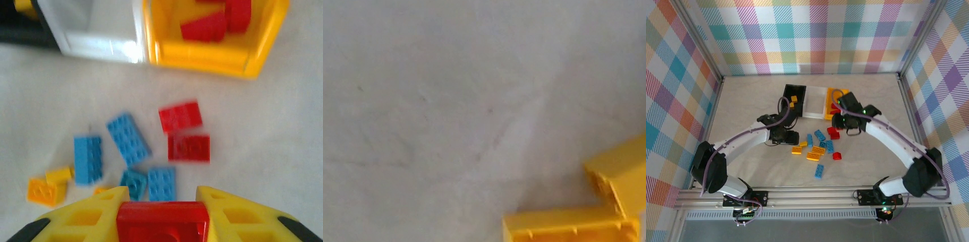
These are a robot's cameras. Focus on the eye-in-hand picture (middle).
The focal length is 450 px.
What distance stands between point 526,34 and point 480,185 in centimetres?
5.9

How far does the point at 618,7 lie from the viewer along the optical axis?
0.561 ft

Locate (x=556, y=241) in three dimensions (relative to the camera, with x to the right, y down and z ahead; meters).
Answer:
(0.026, 0.043, 0.156)

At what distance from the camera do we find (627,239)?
158mm

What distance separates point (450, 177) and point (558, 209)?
4.3 centimetres

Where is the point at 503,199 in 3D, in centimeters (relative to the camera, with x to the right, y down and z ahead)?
(0.8, 3.1, 17.3)

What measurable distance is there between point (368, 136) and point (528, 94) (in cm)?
6.2

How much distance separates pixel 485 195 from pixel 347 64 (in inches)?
2.76

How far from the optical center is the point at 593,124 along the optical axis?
0.571 feet

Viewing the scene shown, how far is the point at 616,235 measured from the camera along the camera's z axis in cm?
15.8

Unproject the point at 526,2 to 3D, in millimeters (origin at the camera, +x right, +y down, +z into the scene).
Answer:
(15, -43, 168)

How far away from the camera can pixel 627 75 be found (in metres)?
0.174

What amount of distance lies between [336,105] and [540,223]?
85mm

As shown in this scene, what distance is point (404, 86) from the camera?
166mm

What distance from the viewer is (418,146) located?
168mm

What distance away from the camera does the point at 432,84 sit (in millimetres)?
167

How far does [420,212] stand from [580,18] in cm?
9.5

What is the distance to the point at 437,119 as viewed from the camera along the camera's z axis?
0.168 meters
